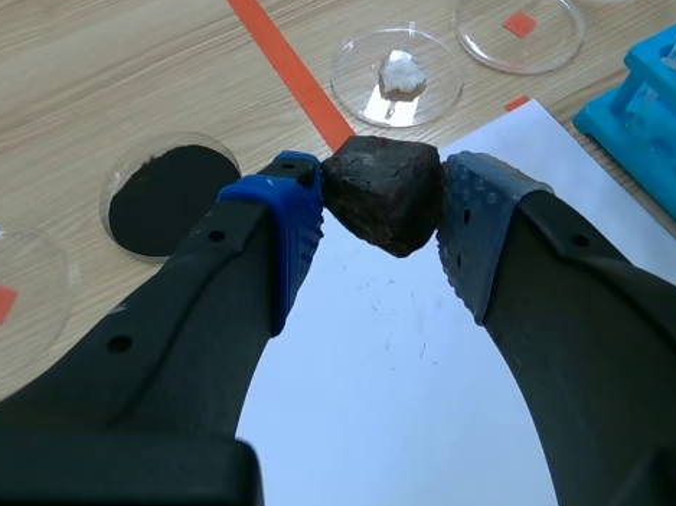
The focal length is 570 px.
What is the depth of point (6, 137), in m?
0.381
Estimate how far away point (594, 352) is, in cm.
9.1
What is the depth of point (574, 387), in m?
0.097
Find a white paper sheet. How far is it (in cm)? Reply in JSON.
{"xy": [385, 408], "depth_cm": 28.3}
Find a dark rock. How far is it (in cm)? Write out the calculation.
Position in the image: (381, 183)
Opposite edges: (323, 187), (441, 204)
Apparent size = √((441 - 323)² + (204 - 187)²) = 119 px
Physical size ≈ 3.1 cm
Distance = focal length · physical size / apparent size = 570 · 3.1 / 119 = 14.8 cm
